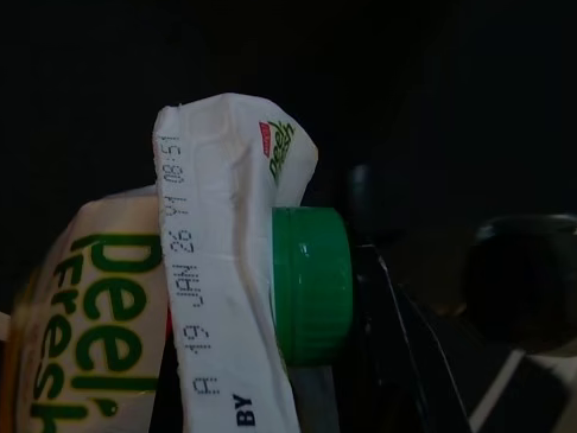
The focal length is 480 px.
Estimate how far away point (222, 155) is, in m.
0.09
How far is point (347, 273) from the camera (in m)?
0.07
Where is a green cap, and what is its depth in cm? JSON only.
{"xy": [311, 253], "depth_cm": 7.6}
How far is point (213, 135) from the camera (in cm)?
8.9
